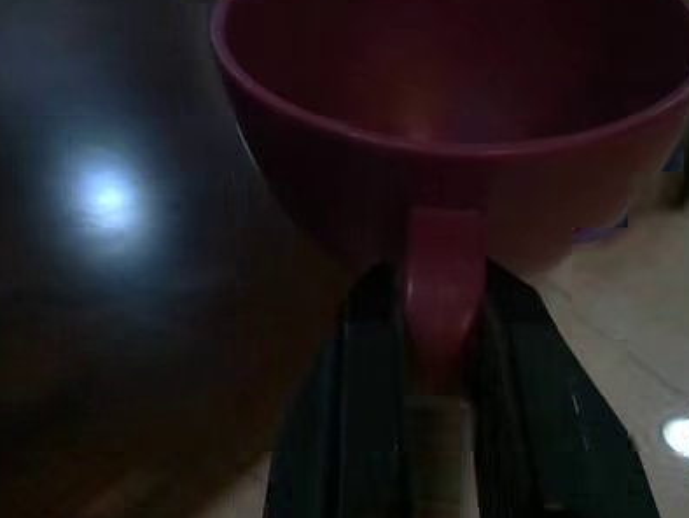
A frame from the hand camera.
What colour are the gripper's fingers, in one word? Black
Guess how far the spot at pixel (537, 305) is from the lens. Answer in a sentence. The range from the camera to the spot at pixel (537, 305) is 9.2 centimetres.
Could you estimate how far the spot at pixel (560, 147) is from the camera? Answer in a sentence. The depth of the spot at pixel (560, 147) is 9.8 centimetres.
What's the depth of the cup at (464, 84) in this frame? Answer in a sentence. In camera coordinates, the cup at (464, 84) has a depth of 17.8 centimetres.
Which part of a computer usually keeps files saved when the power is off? The storage drive
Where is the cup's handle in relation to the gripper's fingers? The handle is between the two gripper fingers.
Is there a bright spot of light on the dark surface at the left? Yes, a bright spot of light shows on the dark surface at the left.
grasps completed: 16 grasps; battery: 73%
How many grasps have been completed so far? 16 grasps have been completed so far.
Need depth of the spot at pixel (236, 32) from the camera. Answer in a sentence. In camera coordinates, the spot at pixel (236, 32) has a depth of 13.7 centimetres.
